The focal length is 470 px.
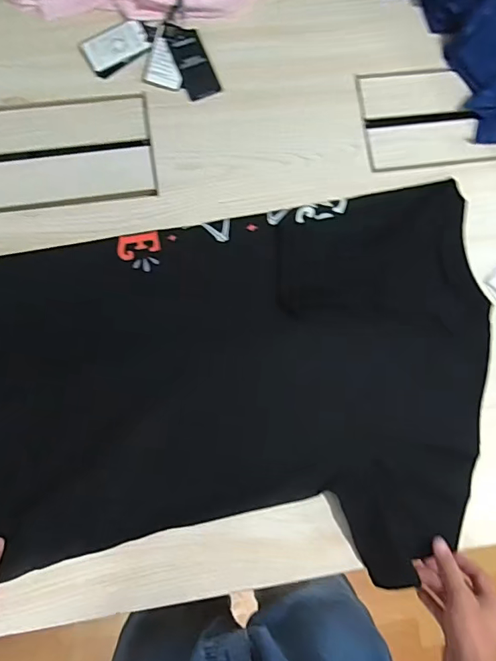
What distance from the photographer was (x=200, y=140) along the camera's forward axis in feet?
2.18

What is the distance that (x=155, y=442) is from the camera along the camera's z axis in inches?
26.13

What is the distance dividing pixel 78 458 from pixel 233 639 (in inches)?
11.56

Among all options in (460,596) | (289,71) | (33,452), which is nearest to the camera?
(460,596)

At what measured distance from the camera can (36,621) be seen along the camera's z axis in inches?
21.90

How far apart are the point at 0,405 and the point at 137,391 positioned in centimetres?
17.2

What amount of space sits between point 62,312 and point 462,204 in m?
0.57

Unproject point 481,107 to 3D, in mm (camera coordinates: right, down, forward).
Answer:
(342, -326, 688)

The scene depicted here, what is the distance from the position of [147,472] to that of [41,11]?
2.161 ft

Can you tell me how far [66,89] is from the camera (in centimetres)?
64.5

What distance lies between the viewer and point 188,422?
2.203ft

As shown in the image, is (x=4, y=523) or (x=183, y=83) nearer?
(x=4, y=523)

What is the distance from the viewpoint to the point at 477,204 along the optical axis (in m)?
0.67

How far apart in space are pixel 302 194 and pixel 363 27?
10.90 inches

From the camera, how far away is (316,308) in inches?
25.08

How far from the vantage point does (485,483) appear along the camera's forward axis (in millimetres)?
628

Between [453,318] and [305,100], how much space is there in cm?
37.3

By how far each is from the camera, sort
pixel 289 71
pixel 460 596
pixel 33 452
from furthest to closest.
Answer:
pixel 289 71 → pixel 33 452 → pixel 460 596

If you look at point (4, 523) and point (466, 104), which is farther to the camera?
point (466, 104)

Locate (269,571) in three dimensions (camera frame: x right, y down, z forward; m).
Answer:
(0.028, 0.310, 0.604)

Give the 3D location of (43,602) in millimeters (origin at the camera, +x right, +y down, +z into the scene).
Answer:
(-245, 326, 563)

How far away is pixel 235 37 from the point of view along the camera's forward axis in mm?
665

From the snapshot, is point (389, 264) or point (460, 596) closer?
point (460, 596)
